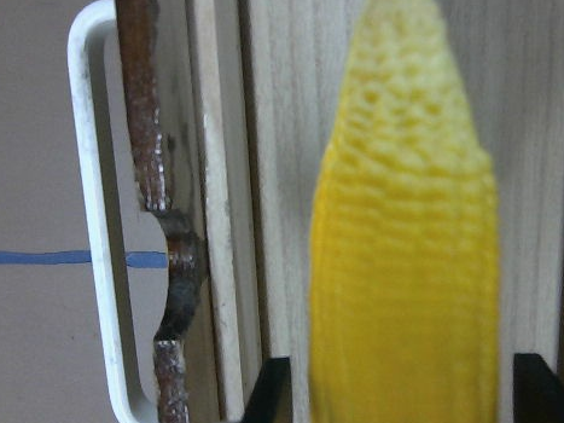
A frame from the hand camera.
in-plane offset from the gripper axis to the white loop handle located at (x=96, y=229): 4.2 inches to the left, 1.4 inches up
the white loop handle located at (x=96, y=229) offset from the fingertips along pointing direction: 1.8 inches
